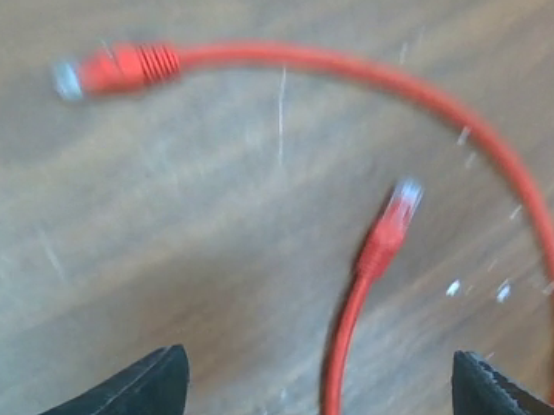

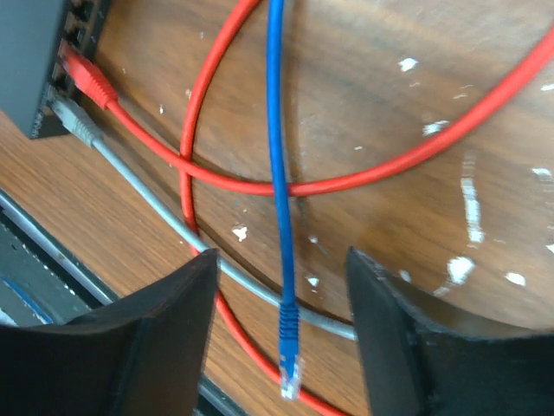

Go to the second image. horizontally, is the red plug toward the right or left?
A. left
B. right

A

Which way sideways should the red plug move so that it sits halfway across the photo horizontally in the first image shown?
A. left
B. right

B

